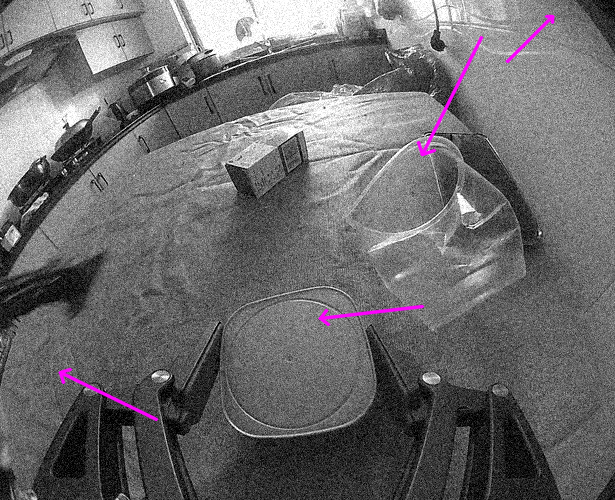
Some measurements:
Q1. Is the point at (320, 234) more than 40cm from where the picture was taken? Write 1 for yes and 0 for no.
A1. 0

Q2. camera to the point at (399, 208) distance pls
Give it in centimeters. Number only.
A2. 18.0

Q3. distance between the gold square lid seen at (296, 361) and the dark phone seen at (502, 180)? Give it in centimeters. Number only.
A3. 20.8

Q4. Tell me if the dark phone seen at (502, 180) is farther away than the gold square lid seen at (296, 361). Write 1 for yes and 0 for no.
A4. 1

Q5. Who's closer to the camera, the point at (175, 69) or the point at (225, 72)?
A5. point at (225, 72)

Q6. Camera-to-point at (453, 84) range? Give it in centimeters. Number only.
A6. 44.5

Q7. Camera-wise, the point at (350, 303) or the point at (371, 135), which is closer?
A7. point at (350, 303)

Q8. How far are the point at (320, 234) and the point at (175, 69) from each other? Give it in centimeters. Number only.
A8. 203.8

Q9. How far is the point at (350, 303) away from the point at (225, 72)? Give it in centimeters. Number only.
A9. 159.2

